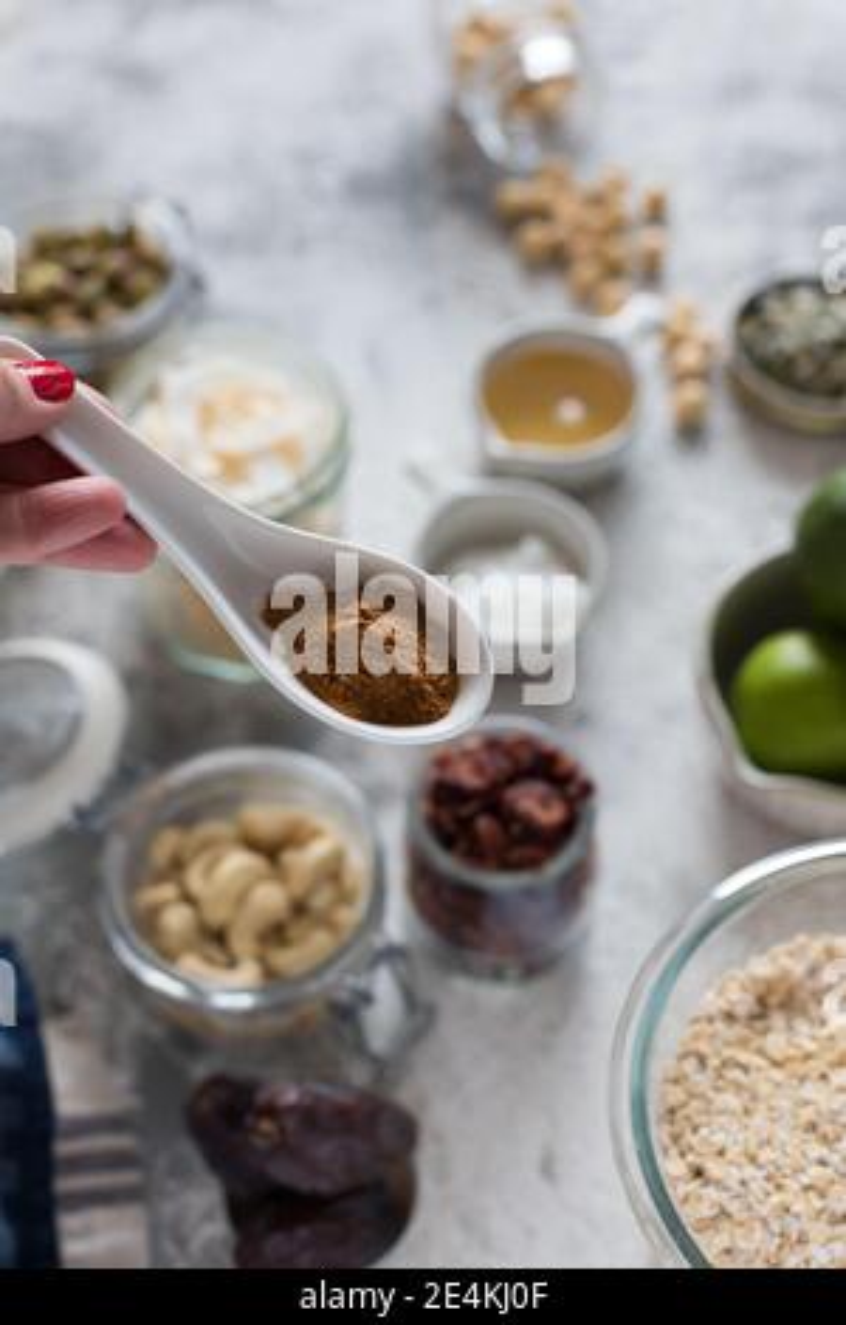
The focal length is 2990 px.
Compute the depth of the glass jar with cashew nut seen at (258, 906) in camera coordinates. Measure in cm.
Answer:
94.7 centimetres
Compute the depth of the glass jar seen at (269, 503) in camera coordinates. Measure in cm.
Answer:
102.2 centimetres
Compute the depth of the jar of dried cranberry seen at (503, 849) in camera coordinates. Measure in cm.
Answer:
94.8 centimetres
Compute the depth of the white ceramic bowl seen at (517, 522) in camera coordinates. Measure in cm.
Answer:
107.8 centimetres
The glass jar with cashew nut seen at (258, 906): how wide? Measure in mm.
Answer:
97 millimetres
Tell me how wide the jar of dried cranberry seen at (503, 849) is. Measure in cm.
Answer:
5.9 centimetres
